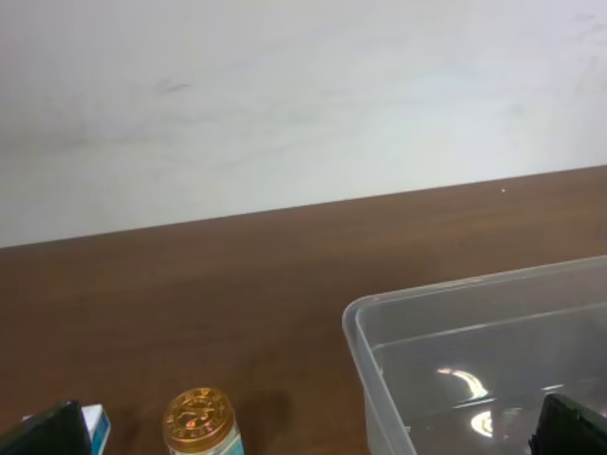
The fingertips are 17.2 centimetres off the work surface.
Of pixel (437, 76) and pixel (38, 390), pixel (437, 76) is higher.
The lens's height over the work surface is 24.8 centimetres.
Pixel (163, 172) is 7.0 centimetres above the work surface.
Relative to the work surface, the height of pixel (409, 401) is 2.0 centimetres.
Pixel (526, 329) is 5.9 centimetres above the work surface.
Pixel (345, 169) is 4.5 centimetres above the work surface.
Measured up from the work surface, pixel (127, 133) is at 12.2 centimetres.
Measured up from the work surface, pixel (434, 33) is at 20.2 centimetres.
